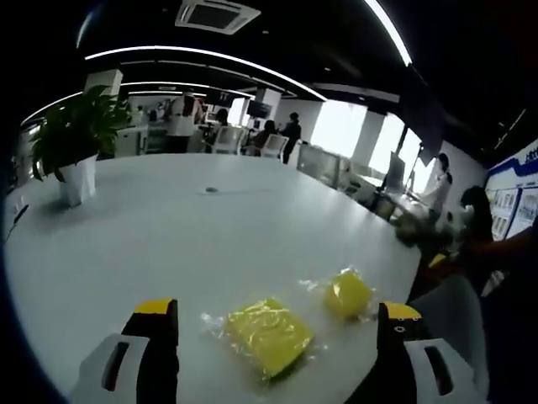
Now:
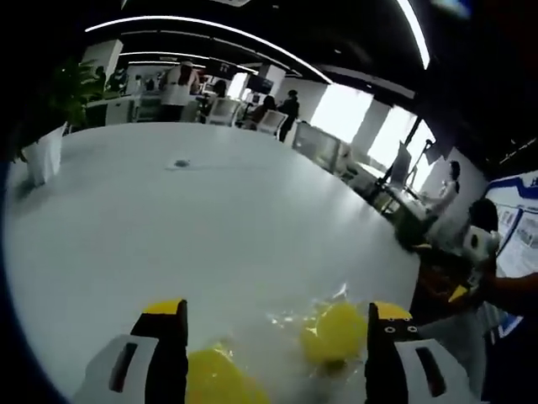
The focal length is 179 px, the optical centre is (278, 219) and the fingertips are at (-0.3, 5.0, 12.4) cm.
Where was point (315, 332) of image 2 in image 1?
[330, 294]
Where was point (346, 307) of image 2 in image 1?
[353, 278]
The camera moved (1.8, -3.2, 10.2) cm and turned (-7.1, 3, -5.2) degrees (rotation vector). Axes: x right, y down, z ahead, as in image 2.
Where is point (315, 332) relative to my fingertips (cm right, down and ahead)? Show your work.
In image 1: (330, 294)
Lens distortion: too large to triangulate
Depth ≈ 16.3 cm
Right of the camera ≈ 4.1 cm
Down from the camera ≈ 12.1 cm
From the fingertips = (right, down, depth) - fingertips = (4.1, 12.1, 16.3) - (-0.3, 5.0, 12.4) = (4.4, 7.1, 3.9) cm
Between the fingers? no
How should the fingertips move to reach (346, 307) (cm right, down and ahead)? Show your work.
In image 1: (353, 278)
Lens distortion: too large to triangulate
Depth ≈ 19.0 cm
Right of the camera ≈ 8.5 cm
Down from the camera ≈ 10.8 cm
From the fingertips = (right, down, depth) - fingertips = (8.5, 10.8, 19.0) - (-0.3, 5.0, 12.4) = (8.8, 5.8, 6.6) cm
Between the fingers? no
